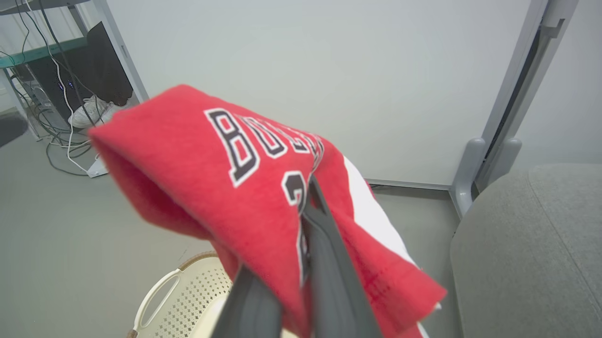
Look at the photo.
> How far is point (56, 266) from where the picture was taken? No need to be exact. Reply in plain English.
Its depth is about 65 cm.
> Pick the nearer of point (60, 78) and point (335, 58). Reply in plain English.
point (335, 58)
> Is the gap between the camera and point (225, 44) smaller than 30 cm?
No.
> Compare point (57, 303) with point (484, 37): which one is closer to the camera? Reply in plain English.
Looks like point (484, 37).
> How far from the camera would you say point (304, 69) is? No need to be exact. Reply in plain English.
It's 56 cm away.
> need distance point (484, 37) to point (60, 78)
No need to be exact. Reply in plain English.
They're about 190 cm apart.
